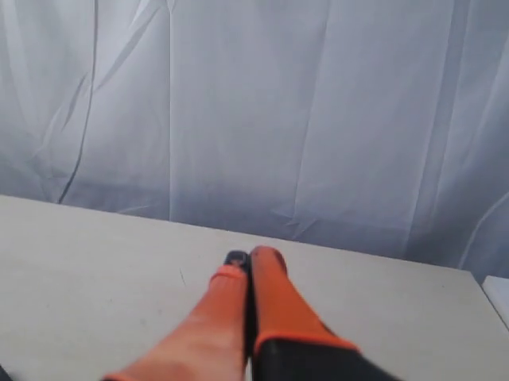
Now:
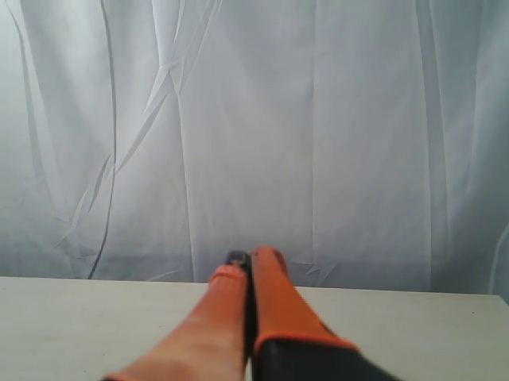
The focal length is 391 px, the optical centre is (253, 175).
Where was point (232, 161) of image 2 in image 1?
[223, 100]
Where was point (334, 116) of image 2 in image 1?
[342, 66]
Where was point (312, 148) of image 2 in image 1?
[312, 99]
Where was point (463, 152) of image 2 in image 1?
[470, 125]
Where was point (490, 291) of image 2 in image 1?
[461, 263]
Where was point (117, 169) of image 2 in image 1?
[95, 90]
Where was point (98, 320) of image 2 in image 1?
[64, 249]
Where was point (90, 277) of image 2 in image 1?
[61, 200]
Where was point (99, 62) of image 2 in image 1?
out of view
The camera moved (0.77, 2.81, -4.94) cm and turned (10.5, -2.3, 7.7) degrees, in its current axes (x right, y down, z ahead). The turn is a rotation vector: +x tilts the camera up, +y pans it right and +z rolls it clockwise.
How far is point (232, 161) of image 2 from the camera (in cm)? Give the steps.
In image 1: (223, 100)
Lens distortion: small
Without the rotation = (223, 100) rotated by (-10.5, 2.3, -7.7) degrees = (234, 176)
Parallax in y = 176 − 161 = 15 px
Pixels from centre = 176 − 175 = 1 px
Depth = (focal length × move down − pixels from centre × move ahead) / parallax = (391 × 2.81 − 1 × (-4.94)) / 15 = (1098.71 − (-4.94)) / 15 = 1103.65 / 15 = 73.6 cm
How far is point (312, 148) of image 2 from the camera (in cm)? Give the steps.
In image 1: (312, 99)
Lens distortion: small
Without the rotation = (312, 99) rotated by (-10.5, 2.3, -7.7) degrees = (321, 163)
Parallax in y = 163 − 148 = 15 px
Pixels from centre = 163 − 175 = -12 px
Depth = (focal length × move down − pixels from centre × move ahead) / parallax = (391 × 2.81 − (-12) × (-4.94)) / 15 = (1098.71 − 59.28) / 15 = 1039.43 / 15 = 69.3 cm
